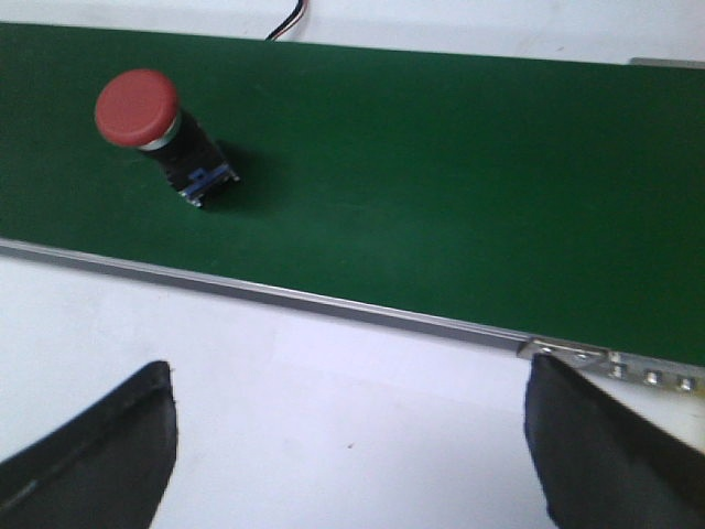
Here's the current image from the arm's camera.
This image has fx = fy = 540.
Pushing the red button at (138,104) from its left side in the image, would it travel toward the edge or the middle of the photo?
the middle

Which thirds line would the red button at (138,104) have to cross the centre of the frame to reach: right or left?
right

